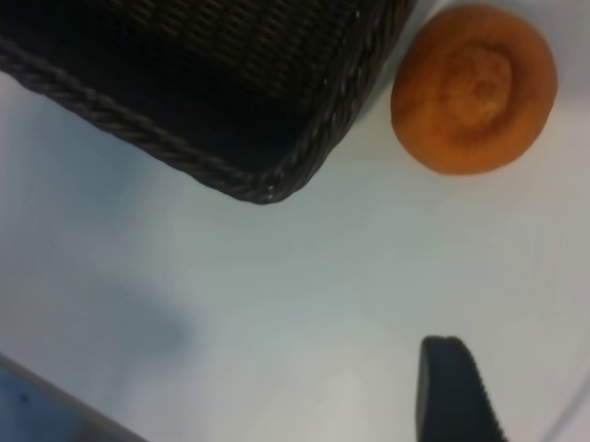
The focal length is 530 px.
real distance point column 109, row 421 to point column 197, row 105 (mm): 238
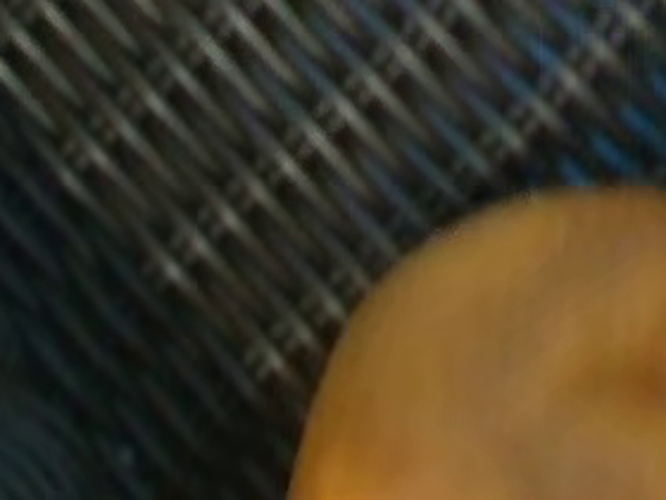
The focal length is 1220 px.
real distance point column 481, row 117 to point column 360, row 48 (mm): 21
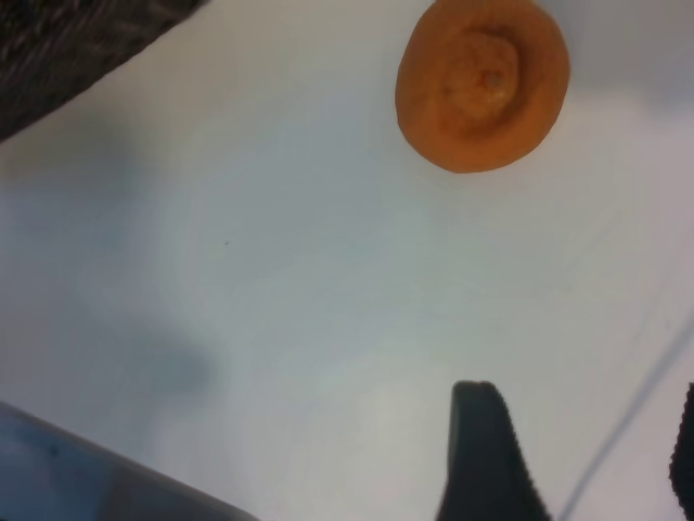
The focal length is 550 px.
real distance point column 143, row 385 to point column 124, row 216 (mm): 116
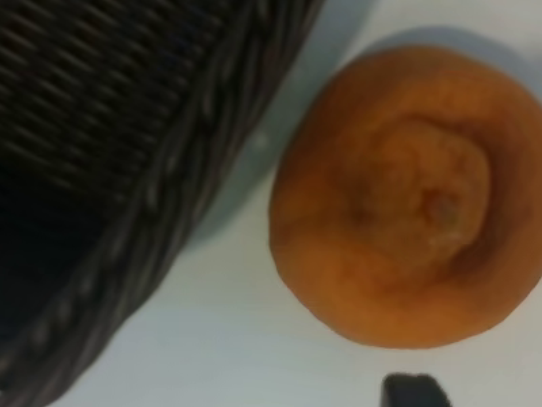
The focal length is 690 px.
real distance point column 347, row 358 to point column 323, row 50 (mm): 109
